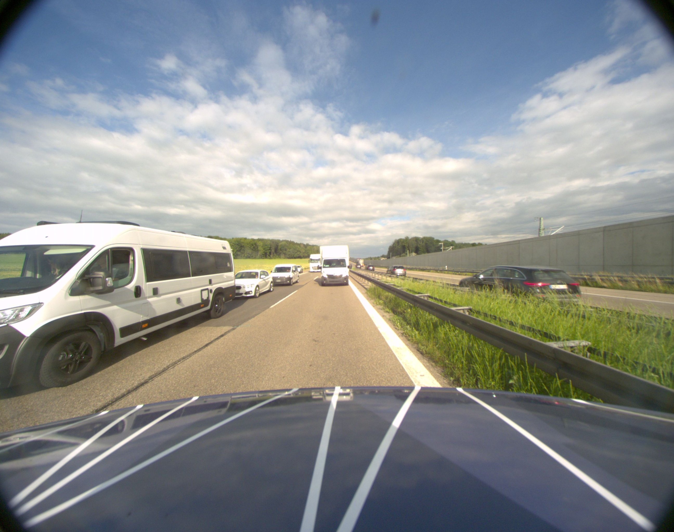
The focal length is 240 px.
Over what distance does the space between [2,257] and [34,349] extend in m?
2.10

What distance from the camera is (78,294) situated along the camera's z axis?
3.39 m

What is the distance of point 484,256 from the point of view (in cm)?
4026

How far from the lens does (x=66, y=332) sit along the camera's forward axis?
3.20 metres

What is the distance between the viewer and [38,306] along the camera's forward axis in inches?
119

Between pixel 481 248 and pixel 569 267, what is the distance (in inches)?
618

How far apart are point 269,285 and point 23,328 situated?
443 inches

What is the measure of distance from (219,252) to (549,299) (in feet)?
28.2

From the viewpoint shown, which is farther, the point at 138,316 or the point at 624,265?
the point at 624,265

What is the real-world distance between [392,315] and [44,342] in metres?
7.07

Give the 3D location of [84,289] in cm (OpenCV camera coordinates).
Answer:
(-364, 29, 339)

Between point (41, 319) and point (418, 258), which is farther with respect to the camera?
point (418, 258)

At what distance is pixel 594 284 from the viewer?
6.46 meters

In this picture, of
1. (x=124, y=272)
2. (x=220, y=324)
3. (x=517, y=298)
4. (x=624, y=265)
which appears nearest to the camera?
(x=124, y=272)

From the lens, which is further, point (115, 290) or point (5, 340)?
point (115, 290)

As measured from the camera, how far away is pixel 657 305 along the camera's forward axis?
15.8 feet

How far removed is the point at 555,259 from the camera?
88.8 ft

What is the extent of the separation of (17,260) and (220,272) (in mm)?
4096

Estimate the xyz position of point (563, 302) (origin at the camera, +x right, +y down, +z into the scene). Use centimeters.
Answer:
(409, 62, 430)

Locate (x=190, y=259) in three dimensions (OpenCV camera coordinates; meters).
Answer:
(-3.79, -0.23, 6.07)

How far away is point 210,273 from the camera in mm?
6917

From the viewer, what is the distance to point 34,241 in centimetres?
387

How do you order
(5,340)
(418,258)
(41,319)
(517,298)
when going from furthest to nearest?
(418,258) > (517,298) > (41,319) > (5,340)
